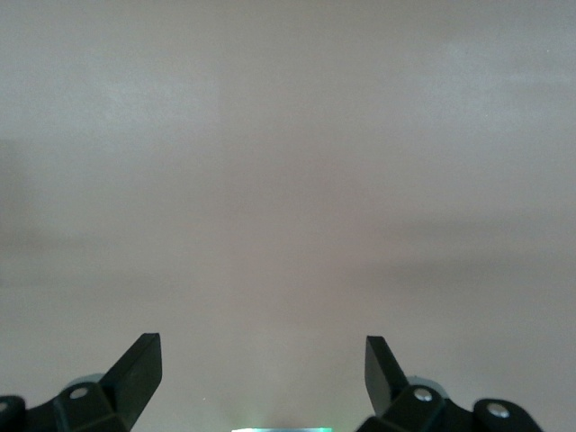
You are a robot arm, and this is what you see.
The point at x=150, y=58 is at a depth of 53 cm.
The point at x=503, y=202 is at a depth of 57 cm.
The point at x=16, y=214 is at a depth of 58 cm.
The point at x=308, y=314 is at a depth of 62 cm.
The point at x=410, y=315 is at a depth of 62 cm.
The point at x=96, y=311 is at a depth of 62 cm.
